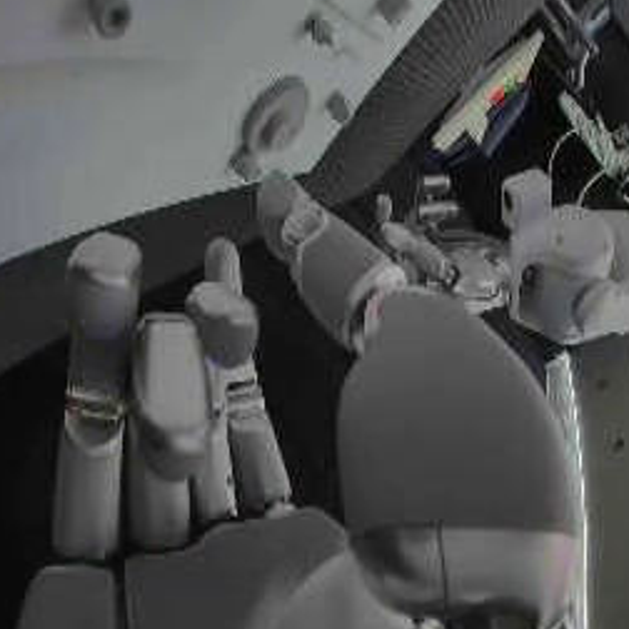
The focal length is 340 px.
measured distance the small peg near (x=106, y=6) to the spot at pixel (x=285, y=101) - 161 mm.
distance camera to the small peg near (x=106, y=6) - 74 mm.
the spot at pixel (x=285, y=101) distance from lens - 222 mm.
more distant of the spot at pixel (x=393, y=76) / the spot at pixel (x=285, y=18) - The spot at pixel (x=393, y=76).
